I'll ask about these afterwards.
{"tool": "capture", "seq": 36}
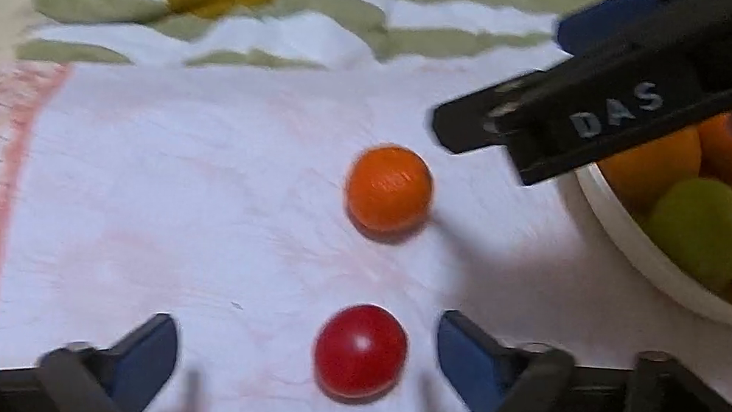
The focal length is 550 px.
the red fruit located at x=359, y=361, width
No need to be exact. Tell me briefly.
Maybe 3 cm.
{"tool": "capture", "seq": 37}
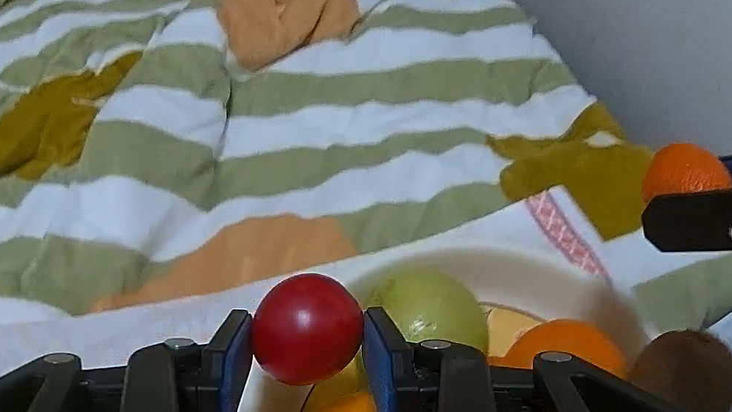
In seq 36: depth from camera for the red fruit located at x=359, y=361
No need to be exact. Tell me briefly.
That's 18 cm.
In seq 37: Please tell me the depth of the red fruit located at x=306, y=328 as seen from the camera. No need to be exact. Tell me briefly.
Roughly 14 cm from the viewpoint.
